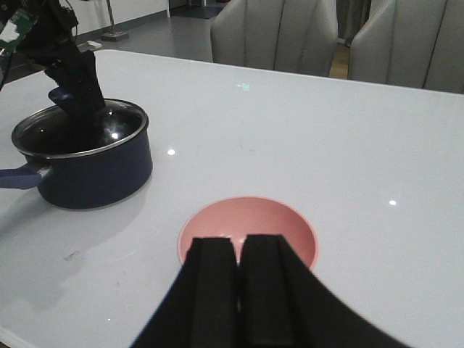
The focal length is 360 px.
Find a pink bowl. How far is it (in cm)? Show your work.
Location: (234, 217)
Edge pixels: (183, 227), (314, 234)
Size in the image = √((314 − 183)² + (234 − 227)²) = 131 px
True size ≈ 13.2 cm
Depth = focal length × true size / size in the image = 360 × 13.2 / 131 = 36.3 cm
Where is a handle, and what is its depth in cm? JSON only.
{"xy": [26, 177], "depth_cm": 40.2}
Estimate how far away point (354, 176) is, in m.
0.531
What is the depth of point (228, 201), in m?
0.399
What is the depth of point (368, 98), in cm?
77.5
